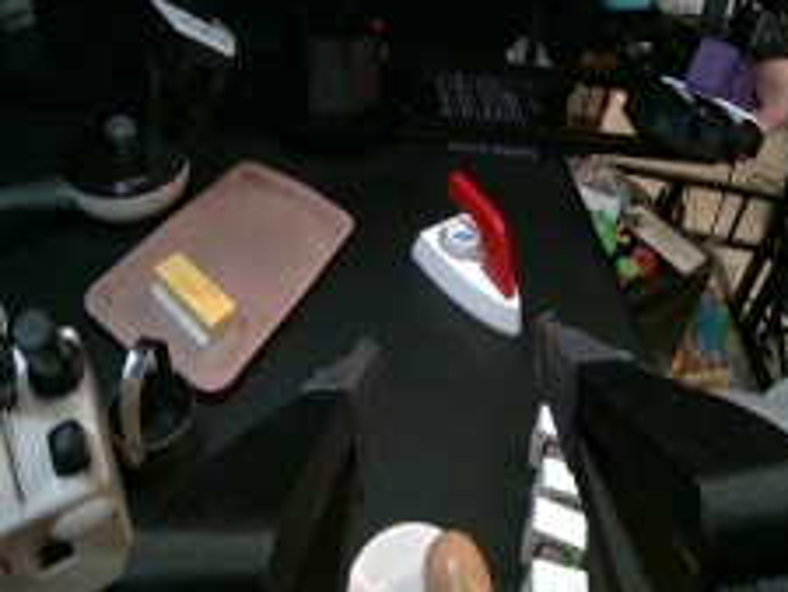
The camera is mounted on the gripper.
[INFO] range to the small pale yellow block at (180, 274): 430 mm
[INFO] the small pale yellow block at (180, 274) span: 70 mm
